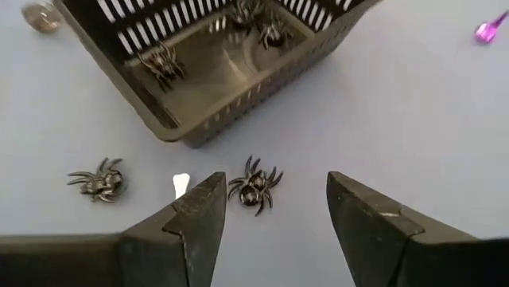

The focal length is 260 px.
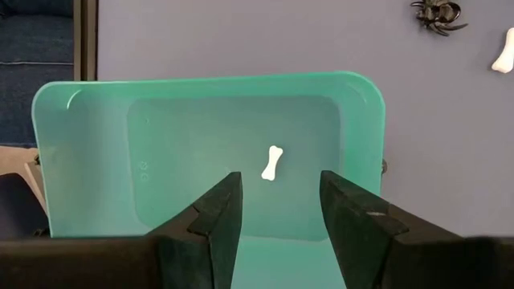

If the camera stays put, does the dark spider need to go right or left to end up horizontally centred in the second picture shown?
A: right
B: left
B
